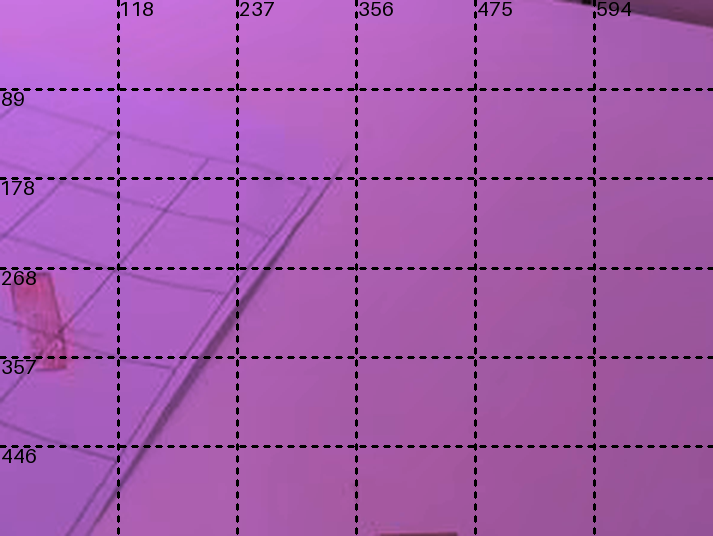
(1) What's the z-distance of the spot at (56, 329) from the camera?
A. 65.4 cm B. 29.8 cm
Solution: B.
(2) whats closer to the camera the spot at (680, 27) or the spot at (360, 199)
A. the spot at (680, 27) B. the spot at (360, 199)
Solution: B.
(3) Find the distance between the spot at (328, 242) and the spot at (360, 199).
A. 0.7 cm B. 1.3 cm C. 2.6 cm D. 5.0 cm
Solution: C.
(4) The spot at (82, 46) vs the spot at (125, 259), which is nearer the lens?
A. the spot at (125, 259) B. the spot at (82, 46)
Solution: A.
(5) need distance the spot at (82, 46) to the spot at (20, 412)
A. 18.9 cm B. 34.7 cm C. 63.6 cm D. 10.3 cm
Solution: A.
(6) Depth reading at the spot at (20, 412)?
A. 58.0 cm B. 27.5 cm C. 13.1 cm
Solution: B.
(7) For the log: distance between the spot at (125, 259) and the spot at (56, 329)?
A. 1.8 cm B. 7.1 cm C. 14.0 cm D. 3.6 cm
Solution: D.
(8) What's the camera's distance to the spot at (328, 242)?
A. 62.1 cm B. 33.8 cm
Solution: B.
